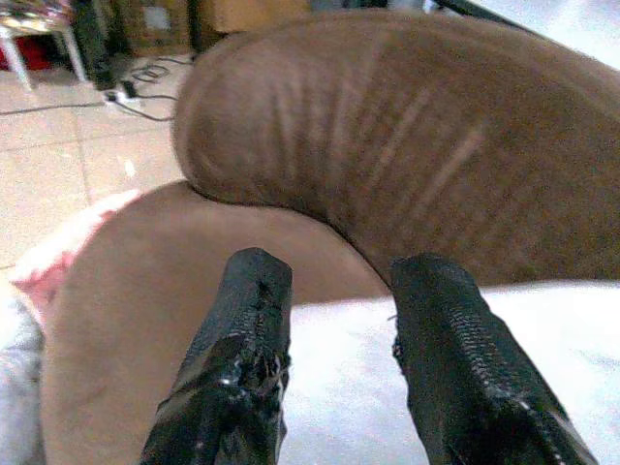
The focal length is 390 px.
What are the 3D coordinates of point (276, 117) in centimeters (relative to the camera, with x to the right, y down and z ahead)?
(-5.4, -18.4, 65.2)

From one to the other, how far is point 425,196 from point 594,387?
381 mm

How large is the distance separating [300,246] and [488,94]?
36.0 centimetres

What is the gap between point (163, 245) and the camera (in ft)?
2.03

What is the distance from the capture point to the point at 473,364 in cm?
6.2

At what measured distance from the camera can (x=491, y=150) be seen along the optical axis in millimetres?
491

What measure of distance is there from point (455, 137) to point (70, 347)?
22.73 inches

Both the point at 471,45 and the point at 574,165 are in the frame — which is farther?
the point at 471,45

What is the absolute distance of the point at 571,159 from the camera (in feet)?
1.40

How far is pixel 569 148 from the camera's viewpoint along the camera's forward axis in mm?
432

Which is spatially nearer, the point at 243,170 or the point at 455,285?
the point at 455,285

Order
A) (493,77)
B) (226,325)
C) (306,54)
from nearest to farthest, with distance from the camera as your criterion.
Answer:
(226,325) → (493,77) → (306,54)

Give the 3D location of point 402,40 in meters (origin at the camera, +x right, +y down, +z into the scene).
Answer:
(0.140, -0.282, 0.586)

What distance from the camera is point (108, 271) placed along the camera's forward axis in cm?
58.3

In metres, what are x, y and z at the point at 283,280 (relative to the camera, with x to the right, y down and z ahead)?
(-0.006, 0.011, 0.086)

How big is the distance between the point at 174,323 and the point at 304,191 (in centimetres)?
32.0

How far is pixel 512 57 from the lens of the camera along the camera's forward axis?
19.90 inches

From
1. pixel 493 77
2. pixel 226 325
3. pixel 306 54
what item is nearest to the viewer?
pixel 226 325

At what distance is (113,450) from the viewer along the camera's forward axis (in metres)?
0.43

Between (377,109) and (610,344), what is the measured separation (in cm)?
46.3

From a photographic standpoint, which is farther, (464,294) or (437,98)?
(437,98)

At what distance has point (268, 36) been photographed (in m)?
0.63

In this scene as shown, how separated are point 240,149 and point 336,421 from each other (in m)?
0.51
